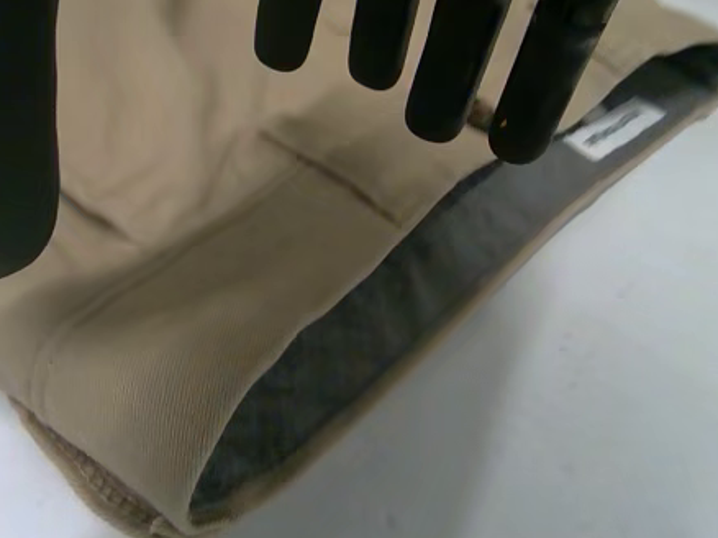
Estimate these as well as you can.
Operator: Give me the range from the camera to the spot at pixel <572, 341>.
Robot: 20.2 centimetres.
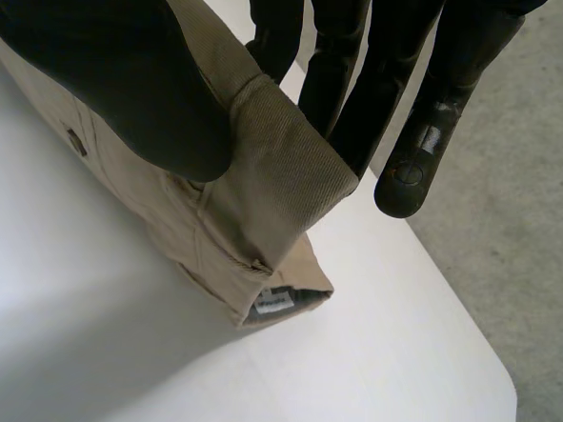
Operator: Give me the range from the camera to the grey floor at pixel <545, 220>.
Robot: 64.6 centimetres.
